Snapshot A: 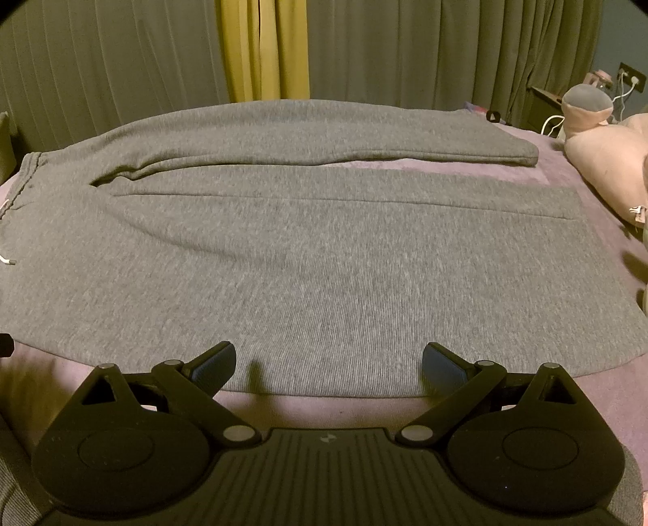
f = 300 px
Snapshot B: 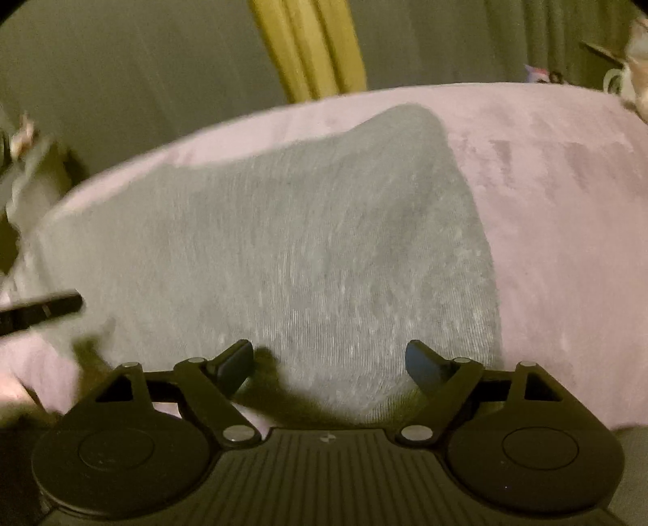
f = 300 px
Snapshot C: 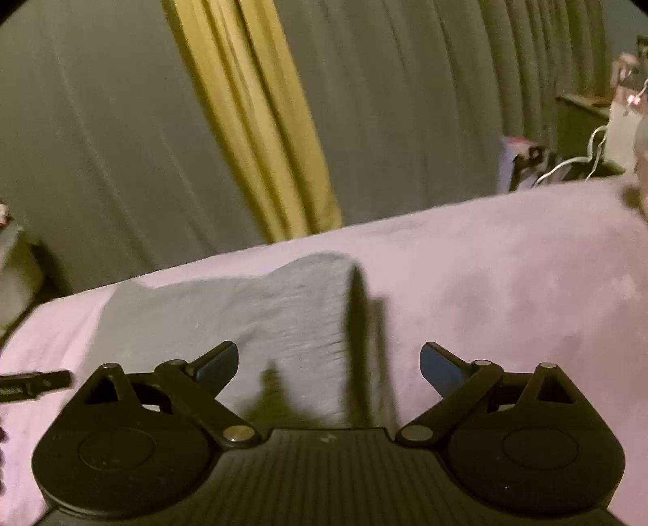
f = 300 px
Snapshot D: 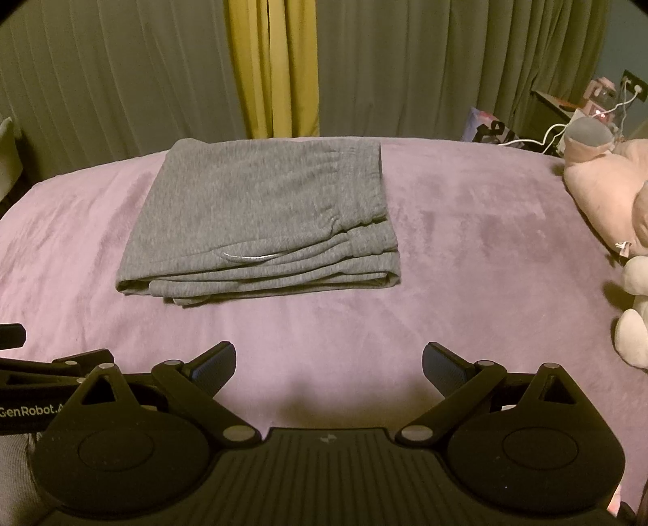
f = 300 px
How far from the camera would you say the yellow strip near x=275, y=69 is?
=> The depth of the yellow strip near x=275, y=69 is 92.0 centimetres.
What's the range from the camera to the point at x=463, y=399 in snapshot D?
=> The point at x=463, y=399 in snapshot D appears at a camera distance of 6.5 centimetres.
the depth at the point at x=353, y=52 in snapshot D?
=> The z-distance from the camera to the point at x=353, y=52 in snapshot D is 92.3 centimetres.
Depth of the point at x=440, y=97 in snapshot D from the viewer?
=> The point at x=440, y=97 in snapshot D lies at roughly 108.1 centimetres from the camera.
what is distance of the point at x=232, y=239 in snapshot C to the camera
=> Looking through the camera, the point at x=232, y=239 in snapshot C is about 117.0 centimetres away.
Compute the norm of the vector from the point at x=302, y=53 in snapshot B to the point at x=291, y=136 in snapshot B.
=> Straight-line distance, the point at x=302, y=53 in snapshot B to the point at x=291, y=136 in snapshot B: 83.6 centimetres.
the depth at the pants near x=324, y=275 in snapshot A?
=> The image puts the pants near x=324, y=275 in snapshot A at a depth of 25.7 centimetres.
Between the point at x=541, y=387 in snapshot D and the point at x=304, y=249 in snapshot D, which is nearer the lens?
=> Between the point at x=304, y=249 in snapshot D and the point at x=541, y=387 in snapshot D, the lens is nearest to the point at x=541, y=387 in snapshot D.
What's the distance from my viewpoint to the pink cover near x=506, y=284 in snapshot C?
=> The estimated depth of the pink cover near x=506, y=284 in snapshot C from the camera is 29.4 centimetres.
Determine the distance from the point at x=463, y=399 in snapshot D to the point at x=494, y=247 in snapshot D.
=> Going straight from the point at x=463, y=399 in snapshot D to the point at x=494, y=247 in snapshot D covers 39.4 centimetres.
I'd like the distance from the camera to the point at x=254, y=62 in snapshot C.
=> Measured from the camera, the point at x=254, y=62 in snapshot C is 74.3 centimetres away.
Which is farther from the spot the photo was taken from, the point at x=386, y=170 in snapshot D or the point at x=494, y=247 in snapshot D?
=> Ranking the point at x=386, y=170 in snapshot D and the point at x=494, y=247 in snapshot D by depth, the farther comes out as the point at x=386, y=170 in snapshot D.
